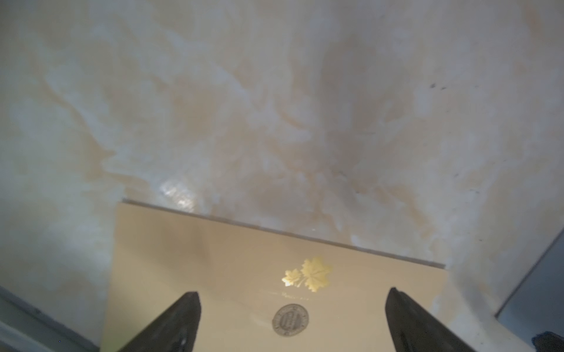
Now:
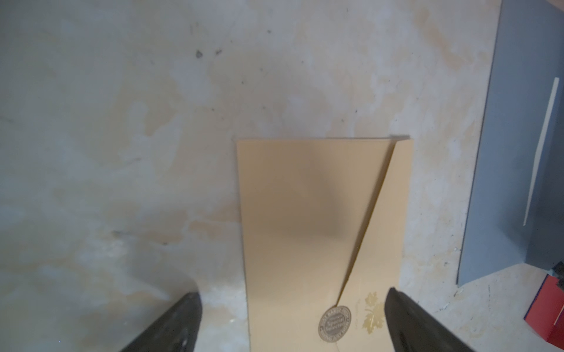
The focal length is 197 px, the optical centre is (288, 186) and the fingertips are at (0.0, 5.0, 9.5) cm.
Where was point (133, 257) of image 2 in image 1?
[339, 192]
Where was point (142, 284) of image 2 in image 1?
[333, 211]
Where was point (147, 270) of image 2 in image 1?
[341, 204]
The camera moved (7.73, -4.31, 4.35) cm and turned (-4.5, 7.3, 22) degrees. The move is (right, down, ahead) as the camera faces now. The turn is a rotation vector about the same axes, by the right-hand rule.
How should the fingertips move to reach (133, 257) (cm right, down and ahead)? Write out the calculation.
Same point in image 1: (339, 192)
Lens distortion: small
With the camera's turn undone = (339, 192) rotated by (4.5, -7.3, -22) degrees = (309, 162)
Disparity in x = 309 - 133 = 176 px
Pixels from centre = 309 - 288 = 21 px
Depth = (focal length * move right - pixels from centre * move ahead) / disparity = (197 * 7.73 - 21 * 4.35) / 176 = (1522.81 - 91.35) / 176 = 1431.46 / 176 = 8.1 cm
Right of the camera = (x - centre x) * depth / focal length = (133 - 288) * 8.1 / 197 = -6.4 cm
Down from the camera = (y - centre y) * depth / focal length = (257 - 186) * 8.1 / 197 = 2.9 cm
From the fingertips = (right, down, depth) - fingertips = (-6.4, 2.9, 8.1) - (0.0, 5.0, 9.5) = (-6.4, -2.1, -1.4) cm
Between the fingers? no
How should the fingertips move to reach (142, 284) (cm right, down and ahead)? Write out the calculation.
Same point in image 1: (333, 211)
Lens distortion: small
With the camera's turn undone = (333, 211) rotated by (4.5, -7.3, -22) degrees = (311, 182)
Disparity in x = 311 - 142 = 169 px
Pixels from centre = 311 - 288 = 23 px
Depth = (focal length * move right - pixels from centre * move ahead) / disparity = (197 * 7.73 - 23 * 4.35) / 169 = (1522.81 - 100.05) / 169 = 1422.76 / 169 = 8.4 cm
Right of the camera ~ -6.3 cm
Down from the camera ~ 3.9 cm
From the fingertips = (right, down, depth) - fingertips = (-6.3, 3.9, 8.4) - (0.0, 5.0, 9.5) = (-6.3, -1.1, -1.1) cm
Between the fingers? no
